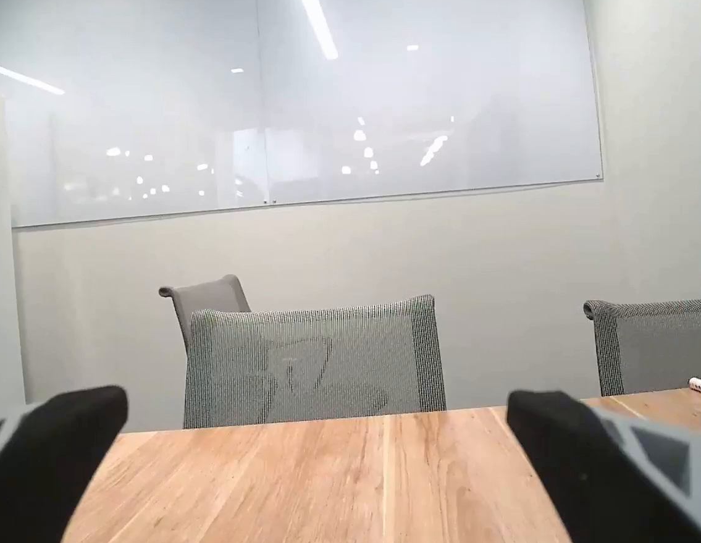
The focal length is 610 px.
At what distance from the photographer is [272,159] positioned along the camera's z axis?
275.3 cm

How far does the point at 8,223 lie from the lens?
2.658 m

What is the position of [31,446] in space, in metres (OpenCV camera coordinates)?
(-0.046, 0.026, 0.082)

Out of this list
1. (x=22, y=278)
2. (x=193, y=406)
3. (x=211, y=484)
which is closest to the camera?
(x=211, y=484)

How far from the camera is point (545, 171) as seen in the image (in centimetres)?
267.6

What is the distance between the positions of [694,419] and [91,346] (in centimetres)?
268.7

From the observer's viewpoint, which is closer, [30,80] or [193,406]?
[193,406]

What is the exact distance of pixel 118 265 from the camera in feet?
9.267

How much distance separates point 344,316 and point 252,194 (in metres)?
1.781

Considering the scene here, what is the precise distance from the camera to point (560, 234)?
267.7 centimetres

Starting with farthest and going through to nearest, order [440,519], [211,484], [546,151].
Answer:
1. [546,151]
2. [211,484]
3. [440,519]

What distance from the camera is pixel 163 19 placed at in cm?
276.3

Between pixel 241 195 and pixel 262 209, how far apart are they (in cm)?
12.4

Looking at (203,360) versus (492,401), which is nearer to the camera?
(203,360)

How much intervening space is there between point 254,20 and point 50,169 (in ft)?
4.104

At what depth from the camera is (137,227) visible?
2.808m

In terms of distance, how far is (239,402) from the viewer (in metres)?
1.078

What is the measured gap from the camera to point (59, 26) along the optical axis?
2.800 m

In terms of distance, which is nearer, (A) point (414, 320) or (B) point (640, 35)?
(A) point (414, 320)

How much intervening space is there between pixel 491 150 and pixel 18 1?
2503 mm

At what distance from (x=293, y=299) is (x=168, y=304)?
60.5cm

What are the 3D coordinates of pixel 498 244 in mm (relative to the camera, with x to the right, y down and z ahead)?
(668, -121, 2698)

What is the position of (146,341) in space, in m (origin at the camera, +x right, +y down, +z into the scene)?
(-0.976, 0.339, 2.830)
